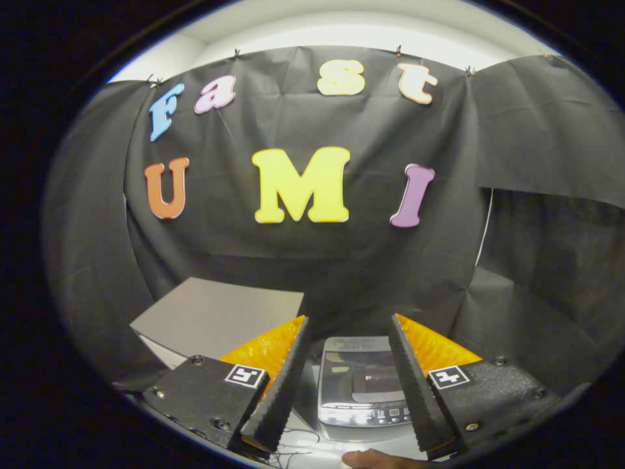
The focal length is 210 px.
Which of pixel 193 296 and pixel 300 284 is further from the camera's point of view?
pixel 300 284

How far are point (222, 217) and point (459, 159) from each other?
97.1cm

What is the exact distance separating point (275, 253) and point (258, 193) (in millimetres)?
270

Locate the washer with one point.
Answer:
(362, 381)

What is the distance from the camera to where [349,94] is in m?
0.579

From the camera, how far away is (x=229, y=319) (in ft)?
1.305

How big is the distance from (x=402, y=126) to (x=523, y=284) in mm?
803

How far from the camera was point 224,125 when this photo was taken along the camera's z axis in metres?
0.652

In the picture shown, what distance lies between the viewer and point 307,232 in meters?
0.781

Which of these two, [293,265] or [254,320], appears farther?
[293,265]

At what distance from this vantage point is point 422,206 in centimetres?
71.3

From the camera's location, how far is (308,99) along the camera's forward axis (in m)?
0.601

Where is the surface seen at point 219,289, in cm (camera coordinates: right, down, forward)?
(-26.0, 16.6, 51.5)

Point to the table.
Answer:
(329, 449)

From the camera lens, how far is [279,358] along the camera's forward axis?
89mm

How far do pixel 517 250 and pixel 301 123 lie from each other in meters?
0.943

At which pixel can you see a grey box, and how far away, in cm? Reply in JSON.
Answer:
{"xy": [219, 316], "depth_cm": 40.2}

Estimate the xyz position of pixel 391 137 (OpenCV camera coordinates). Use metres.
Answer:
(0.257, -0.394, 0.618)

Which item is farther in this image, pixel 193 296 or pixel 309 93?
pixel 309 93

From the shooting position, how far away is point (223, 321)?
388 mm
